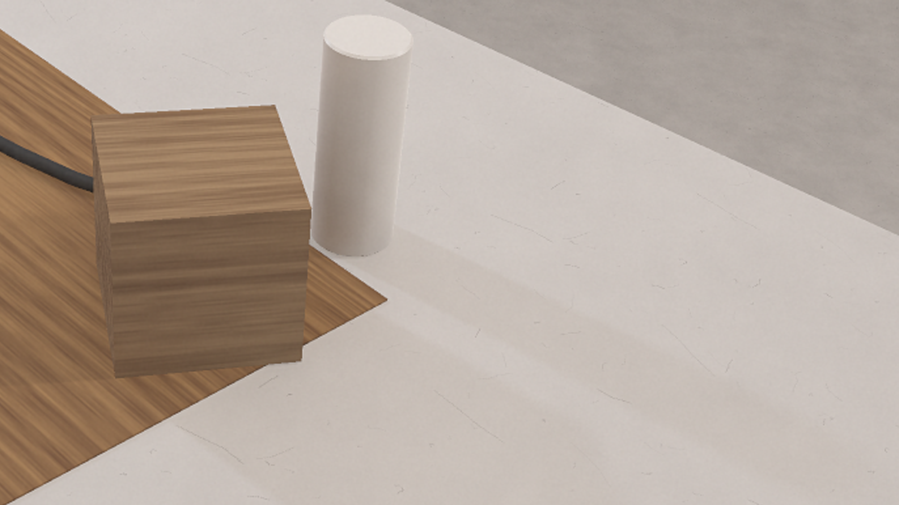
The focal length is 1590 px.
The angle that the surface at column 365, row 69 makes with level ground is 90°.
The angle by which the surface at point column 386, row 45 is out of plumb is 90°.
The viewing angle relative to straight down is 54°.
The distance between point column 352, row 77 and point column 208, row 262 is 0.08 m.
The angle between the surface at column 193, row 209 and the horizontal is 1°.
